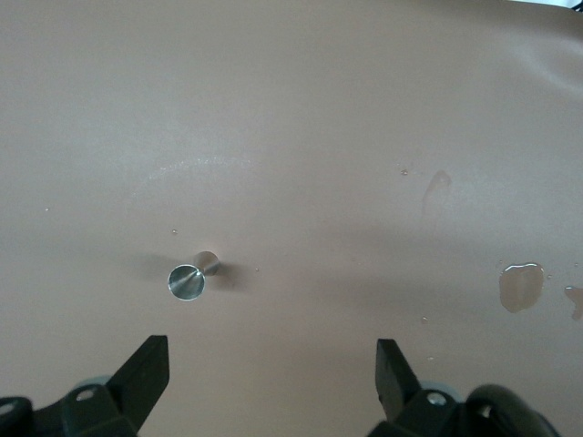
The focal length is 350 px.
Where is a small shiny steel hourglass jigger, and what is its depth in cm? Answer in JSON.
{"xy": [187, 279], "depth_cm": 46.4}
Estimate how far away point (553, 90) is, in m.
0.561
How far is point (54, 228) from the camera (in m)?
0.563
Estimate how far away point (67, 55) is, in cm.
54.0
